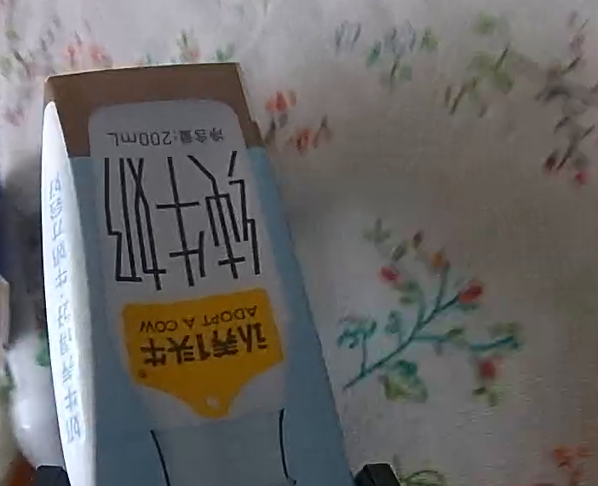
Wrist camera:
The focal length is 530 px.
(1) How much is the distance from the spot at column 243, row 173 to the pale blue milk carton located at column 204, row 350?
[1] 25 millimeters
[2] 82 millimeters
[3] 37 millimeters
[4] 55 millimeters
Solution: 3
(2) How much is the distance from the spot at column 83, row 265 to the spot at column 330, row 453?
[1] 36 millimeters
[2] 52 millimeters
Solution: 2
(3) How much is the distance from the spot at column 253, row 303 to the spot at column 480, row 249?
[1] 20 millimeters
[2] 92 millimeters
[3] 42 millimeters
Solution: 2
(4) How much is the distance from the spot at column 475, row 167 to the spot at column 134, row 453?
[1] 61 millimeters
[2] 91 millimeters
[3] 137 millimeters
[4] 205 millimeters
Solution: 3
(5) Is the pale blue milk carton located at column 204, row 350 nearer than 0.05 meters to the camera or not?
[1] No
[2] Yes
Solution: 1
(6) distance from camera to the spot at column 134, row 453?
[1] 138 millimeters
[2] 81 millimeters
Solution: 2
